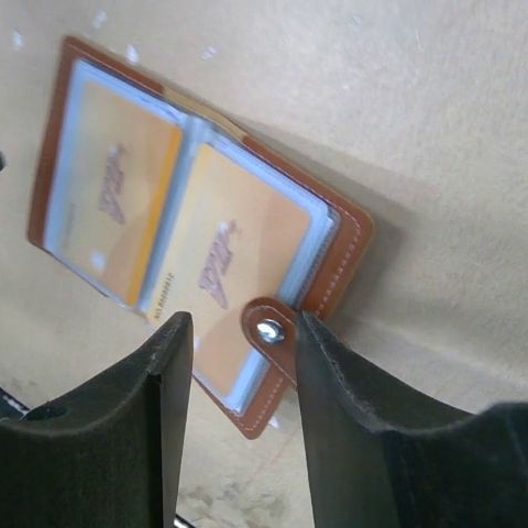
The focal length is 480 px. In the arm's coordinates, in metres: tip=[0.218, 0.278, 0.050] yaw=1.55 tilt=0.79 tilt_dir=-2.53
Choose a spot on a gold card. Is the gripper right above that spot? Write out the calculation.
Gold card: pixel (240, 228)
Where the gripper would land: (278, 298)
Offset right in the picture ≈ -0.017 m
Offset up in the picture ≈ 0.024 m
Picture right, in the arm's axes = (cos(yaw), sin(yaw)) = (cos(1.55), sin(1.55)) = (0.021, 1.000)
Picture up, in the arm's axes = (-sin(yaw), cos(yaw)) = (-1.000, 0.021)
Move = offset right × picture right + offset up × picture up = -0.017 × (0.021, 1.000) + 0.024 × (-1.000, 0.021) = (-0.024, -0.016) m
Target = tip + move = (0.218, 0.278) + (-0.024, -0.016) = (0.194, 0.262) m
Distance to move = √((-0.024)² + (-0.016)²) = 0.029 m
Lined up (within 0.02 m)? 0.029 ≥ 0.02, so no
